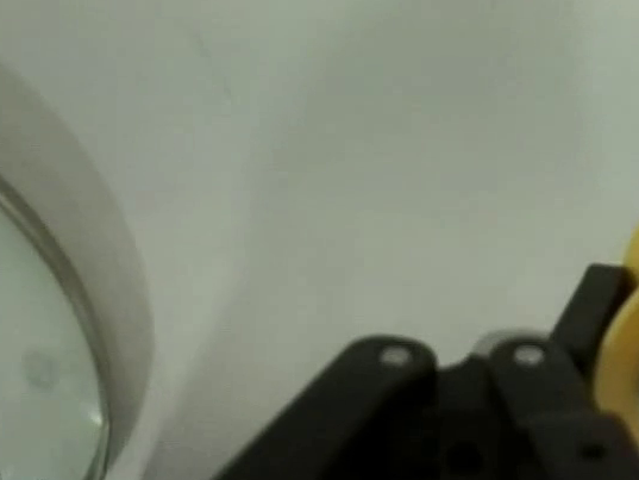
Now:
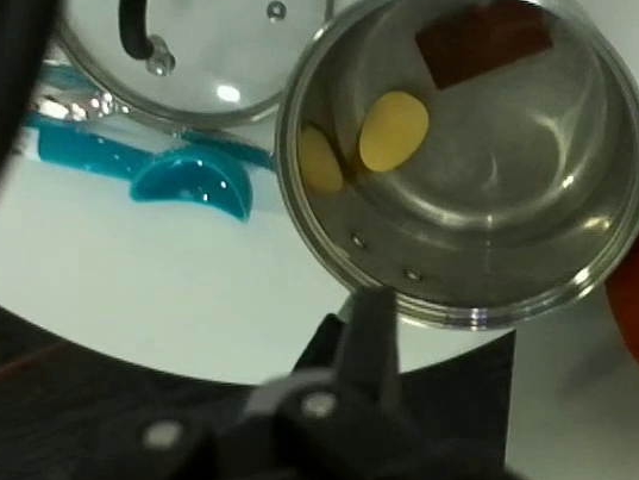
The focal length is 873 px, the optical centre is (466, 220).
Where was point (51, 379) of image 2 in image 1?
out of view
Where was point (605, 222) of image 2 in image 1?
out of view
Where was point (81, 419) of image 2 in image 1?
out of view
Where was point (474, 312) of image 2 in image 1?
out of view
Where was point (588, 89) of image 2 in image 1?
out of view
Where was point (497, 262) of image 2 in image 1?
out of view
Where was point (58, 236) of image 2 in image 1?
out of view
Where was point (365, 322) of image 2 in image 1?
on the gripper
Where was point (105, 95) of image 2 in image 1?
out of view
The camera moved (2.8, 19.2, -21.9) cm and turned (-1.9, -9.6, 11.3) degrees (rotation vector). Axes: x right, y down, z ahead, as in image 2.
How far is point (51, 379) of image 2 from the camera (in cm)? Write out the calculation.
In image 1: out of view, so can't triangulate
Depth ≈ 154.7 cm
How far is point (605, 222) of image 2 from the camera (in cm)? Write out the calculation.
In image 1: out of view, so can't triangulate
Depth ≈ 44.1 cm
